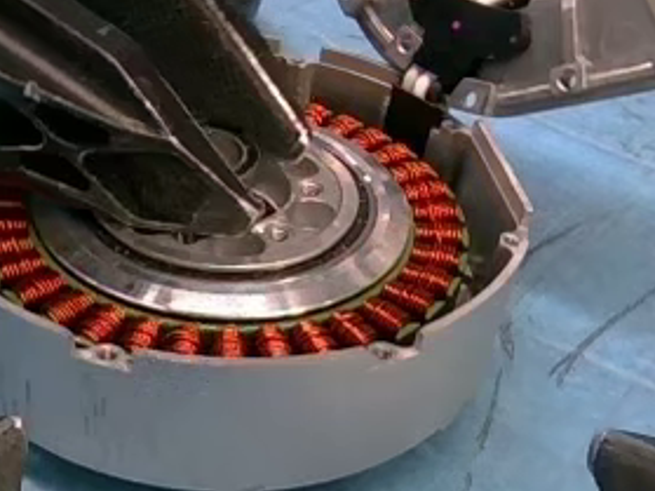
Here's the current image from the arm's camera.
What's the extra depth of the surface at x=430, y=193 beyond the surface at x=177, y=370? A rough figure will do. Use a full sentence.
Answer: Relative to the surface at x=177, y=370, the surface at x=430, y=193 is further back by 0.05 metres.
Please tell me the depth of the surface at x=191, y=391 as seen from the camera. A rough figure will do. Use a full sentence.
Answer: The surface at x=191, y=391 sits 0.11 metres from the camera.
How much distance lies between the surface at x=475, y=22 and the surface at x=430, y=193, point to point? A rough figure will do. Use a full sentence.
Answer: A string stretched from the surface at x=475, y=22 to the surface at x=430, y=193 would measure 0.03 metres.
